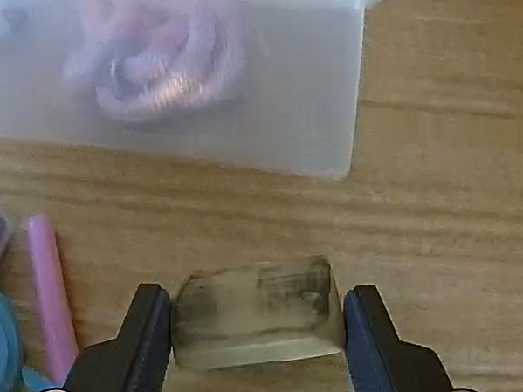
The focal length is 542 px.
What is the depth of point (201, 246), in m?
0.170
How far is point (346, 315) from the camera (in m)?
0.113
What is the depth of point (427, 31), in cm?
23.8
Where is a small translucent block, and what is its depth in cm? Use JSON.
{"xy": [258, 313], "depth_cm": 11.6}
